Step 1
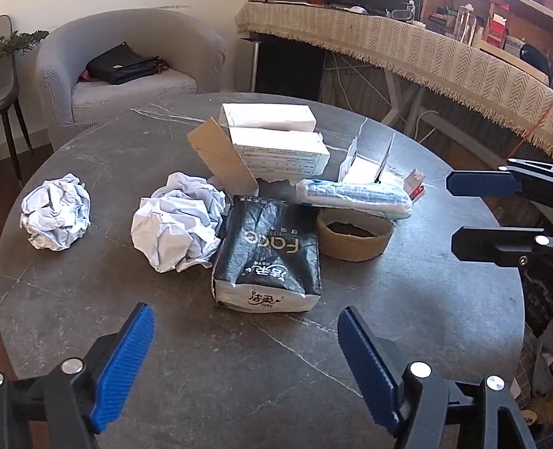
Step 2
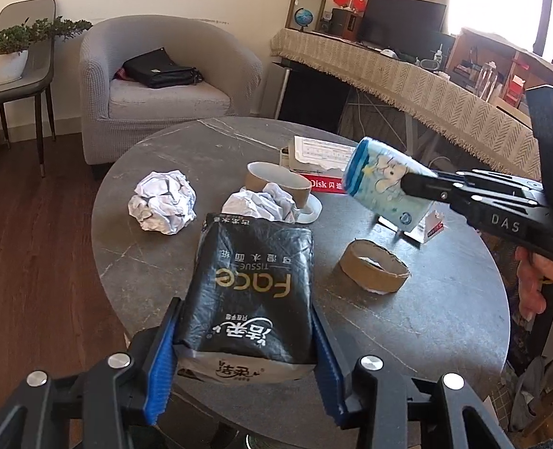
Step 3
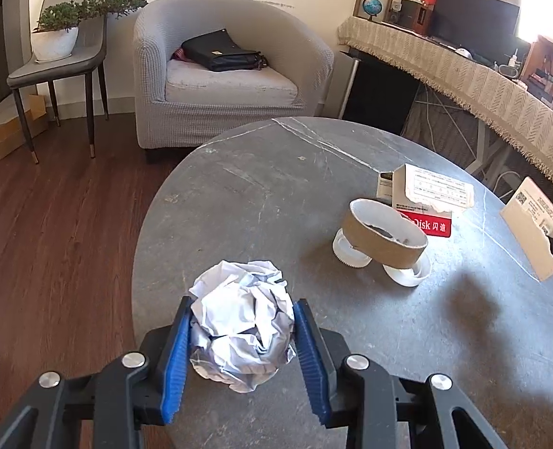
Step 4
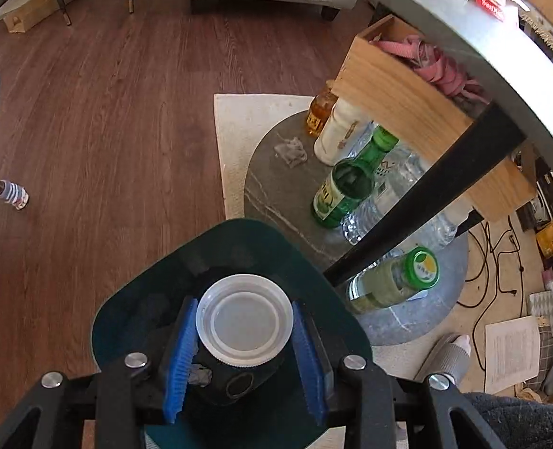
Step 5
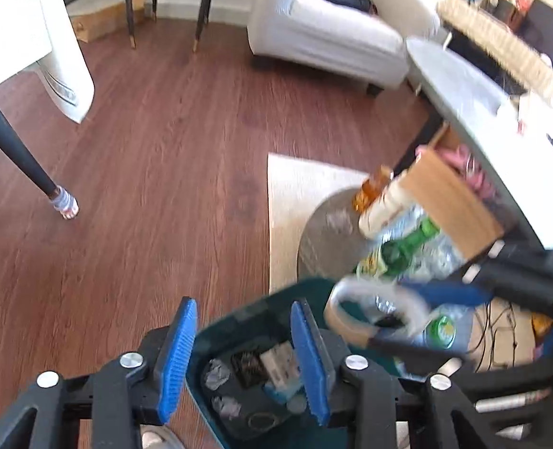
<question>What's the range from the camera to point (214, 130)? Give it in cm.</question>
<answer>Around 84.4 centimetres.</answer>
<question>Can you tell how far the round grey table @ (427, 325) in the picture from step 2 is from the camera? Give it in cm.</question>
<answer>The depth is 20.7 centimetres.</answer>
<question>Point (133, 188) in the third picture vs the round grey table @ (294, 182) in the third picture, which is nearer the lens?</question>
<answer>That would be the round grey table @ (294, 182) in the third picture.</answer>
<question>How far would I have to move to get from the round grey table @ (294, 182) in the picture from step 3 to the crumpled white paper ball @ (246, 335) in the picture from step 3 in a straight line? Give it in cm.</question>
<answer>Straight line: 17.4 centimetres.</answer>
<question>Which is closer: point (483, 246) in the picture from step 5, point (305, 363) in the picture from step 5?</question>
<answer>Point (305, 363) in the picture from step 5 is in front.</answer>
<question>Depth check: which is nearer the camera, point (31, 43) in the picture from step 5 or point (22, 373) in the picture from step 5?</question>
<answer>It's point (31, 43) in the picture from step 5.</answer>
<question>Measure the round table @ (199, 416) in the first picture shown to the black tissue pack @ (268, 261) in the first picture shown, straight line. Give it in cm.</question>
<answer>Estimated: 8.3 centimetres.</answer>
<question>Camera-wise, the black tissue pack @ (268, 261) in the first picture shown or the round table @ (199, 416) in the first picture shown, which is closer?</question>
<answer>Closer: the round table</answer>
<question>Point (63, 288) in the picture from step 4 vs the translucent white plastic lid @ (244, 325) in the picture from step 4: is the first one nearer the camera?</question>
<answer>no</answer>
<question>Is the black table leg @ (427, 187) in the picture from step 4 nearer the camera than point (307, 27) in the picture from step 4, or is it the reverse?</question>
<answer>Pretty sure it's the black table leg @ (427, 187) in the picture from step 4.</answer>
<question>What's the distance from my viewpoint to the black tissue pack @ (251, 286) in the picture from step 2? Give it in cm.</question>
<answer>Roughly 10.9 centimetres from the viewpoint.</answer>
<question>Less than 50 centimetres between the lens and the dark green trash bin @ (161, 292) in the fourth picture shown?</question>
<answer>yes</answer>
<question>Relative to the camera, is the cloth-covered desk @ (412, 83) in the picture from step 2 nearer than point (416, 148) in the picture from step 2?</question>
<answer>yes</answer>
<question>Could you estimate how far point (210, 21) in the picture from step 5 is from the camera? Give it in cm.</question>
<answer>134.5 centimetres.</answer>
